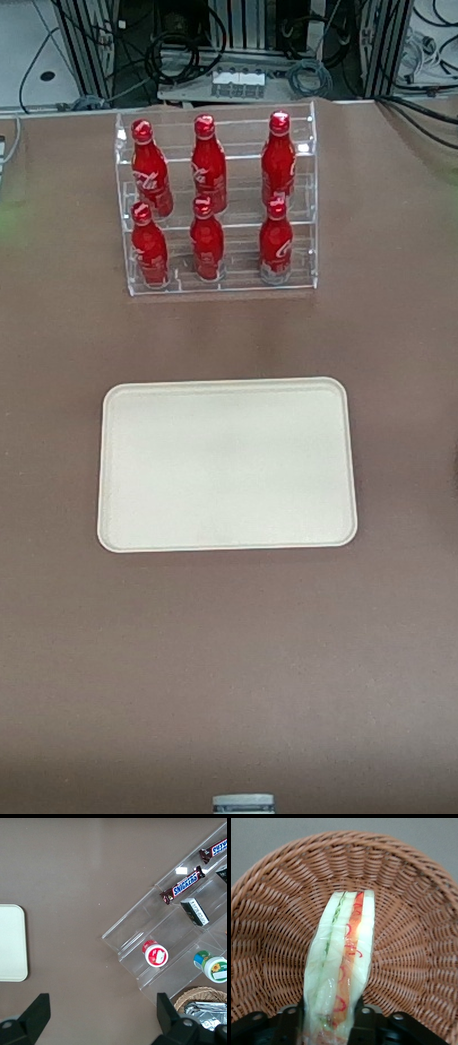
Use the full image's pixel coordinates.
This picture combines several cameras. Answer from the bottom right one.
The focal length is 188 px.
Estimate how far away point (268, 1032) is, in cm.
10.4
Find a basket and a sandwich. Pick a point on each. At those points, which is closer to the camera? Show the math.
Basket: at (423, 953), depth ~ 24.1 cm
Sandwich: at (341, 958), depth ~ 14.0 cm
Comparison: 14.0 < 24.1
Answer: sandwich
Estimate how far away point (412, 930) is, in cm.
23.8
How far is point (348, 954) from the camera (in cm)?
14.2
